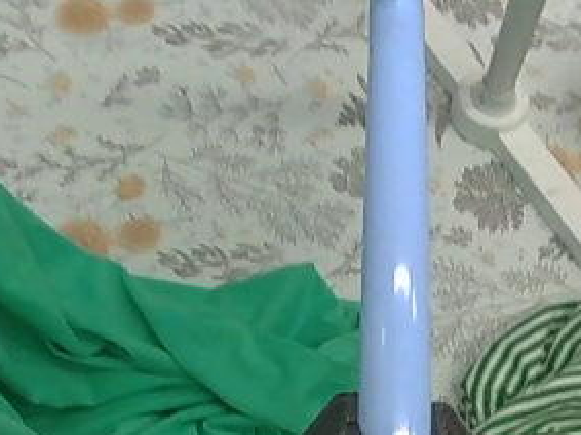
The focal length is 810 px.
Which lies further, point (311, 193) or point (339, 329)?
point (311, 193)

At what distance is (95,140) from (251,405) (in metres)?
0.251

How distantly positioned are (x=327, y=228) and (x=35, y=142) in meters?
0.222

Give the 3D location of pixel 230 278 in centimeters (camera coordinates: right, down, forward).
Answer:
(-4.1, 4.3, 57.7)

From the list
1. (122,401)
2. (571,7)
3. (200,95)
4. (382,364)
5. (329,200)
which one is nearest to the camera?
(382,364)

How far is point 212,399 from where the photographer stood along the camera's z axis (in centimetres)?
50.0

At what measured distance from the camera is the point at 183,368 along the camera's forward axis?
49.6 centimetres

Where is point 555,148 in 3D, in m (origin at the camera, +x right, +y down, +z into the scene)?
(0.214, -0.056, 0.641)

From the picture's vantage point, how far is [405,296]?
5.08 inches

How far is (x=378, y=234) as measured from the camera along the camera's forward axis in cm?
13.6

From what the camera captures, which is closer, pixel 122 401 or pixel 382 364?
pixel 382 364

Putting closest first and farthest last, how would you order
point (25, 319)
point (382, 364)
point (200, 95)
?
1. point (382, 364)
2. point (25, 319)
3. point (200, 95)

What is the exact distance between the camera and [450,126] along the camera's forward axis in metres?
0.647

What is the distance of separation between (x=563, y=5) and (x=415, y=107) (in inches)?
24.66

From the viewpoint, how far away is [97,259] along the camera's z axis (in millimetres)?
534

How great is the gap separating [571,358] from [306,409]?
0.177 metres

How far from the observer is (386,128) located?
150mm

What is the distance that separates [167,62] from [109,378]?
275 millimetres

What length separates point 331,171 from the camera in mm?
623

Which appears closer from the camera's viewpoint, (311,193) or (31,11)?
(311,193)

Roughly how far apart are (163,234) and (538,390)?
284 millimetres

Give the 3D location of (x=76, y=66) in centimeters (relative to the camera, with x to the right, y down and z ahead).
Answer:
(-16.1, -11.3, 66.3)

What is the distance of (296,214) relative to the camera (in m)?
0.604
